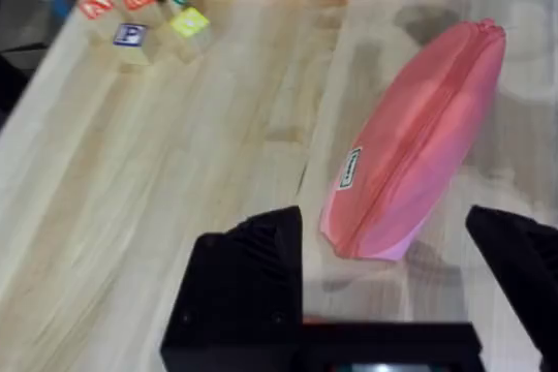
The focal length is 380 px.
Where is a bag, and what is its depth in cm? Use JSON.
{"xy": [416, 134], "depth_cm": 27.5}
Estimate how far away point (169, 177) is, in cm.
36.4
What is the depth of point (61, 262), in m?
0.337
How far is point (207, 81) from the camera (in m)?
0.403
